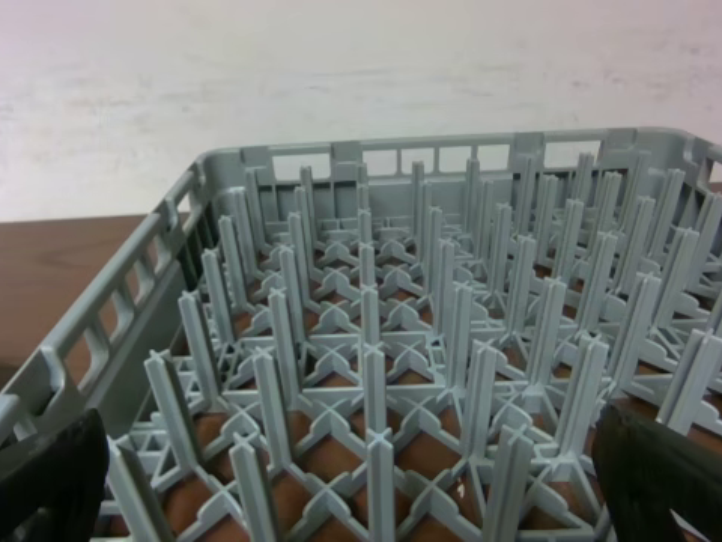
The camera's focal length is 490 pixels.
> Guess how far point (250, 499) is from the lens.
a: 41 cm
b: 10 cm
c: 86 cm
d: 20 cm
d
> I need the actual distance from point (139, 395) to point (588, 32), not the on-screen one.
a: 39 cm
b: 28 cm
c: 56 cm
d: 20 cm
c
> What's the range from the camera to point (588, 32)?
a: 101 cm
b: 53 cm
b
> Between point (442, 478) and point (430, 443), which is nearer the lens?
a: point (442, 478)
b: point (430, 443)
a
